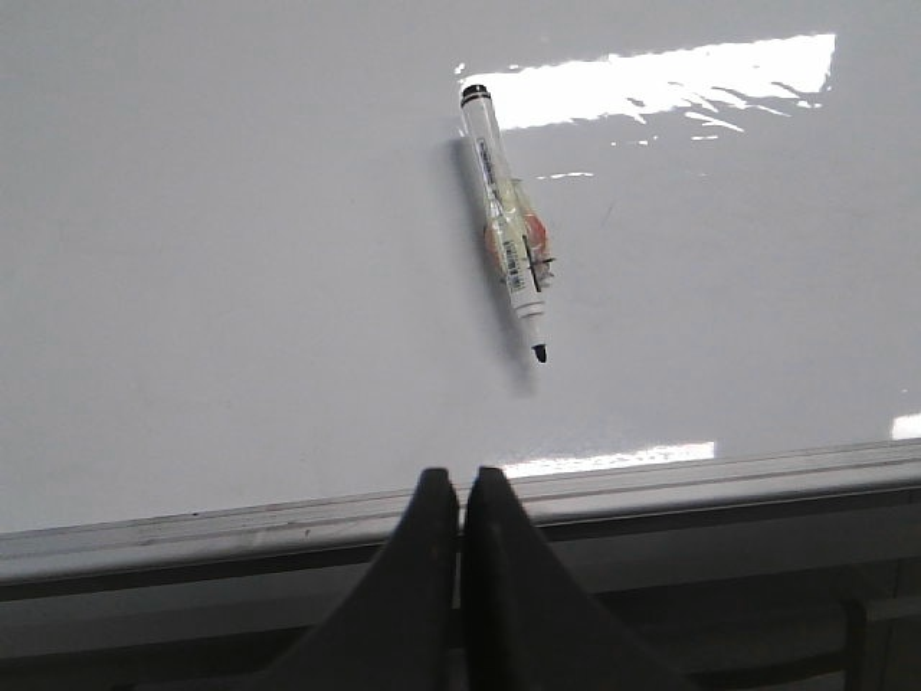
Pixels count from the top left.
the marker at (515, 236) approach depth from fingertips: 21.7 centimeters.
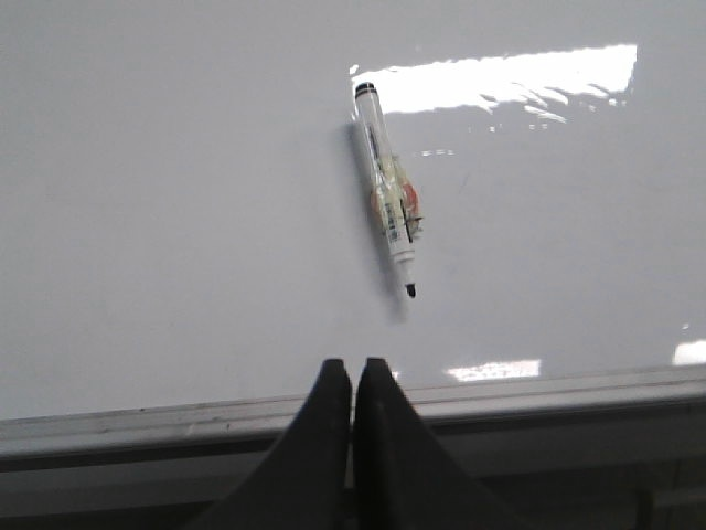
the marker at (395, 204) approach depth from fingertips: 21.4 centimeters.
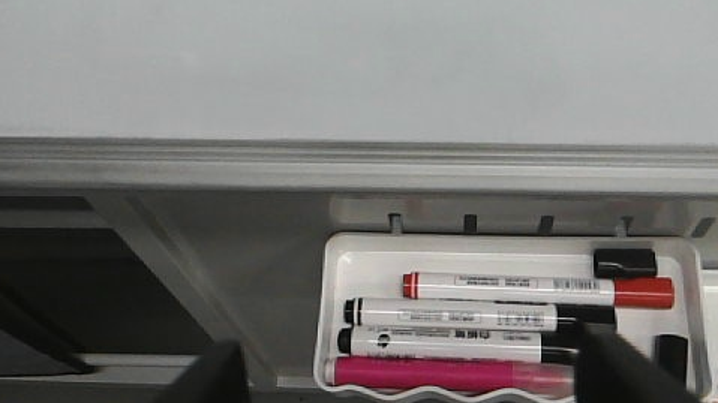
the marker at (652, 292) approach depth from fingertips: 24.3 centimeters.
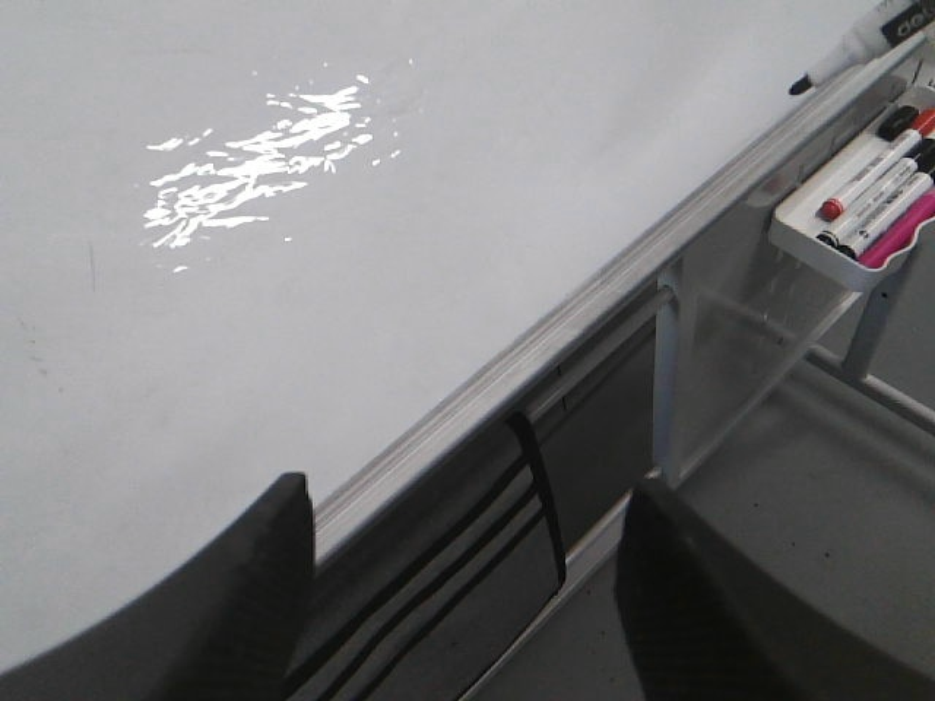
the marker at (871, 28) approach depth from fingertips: 14.5 centimeters.
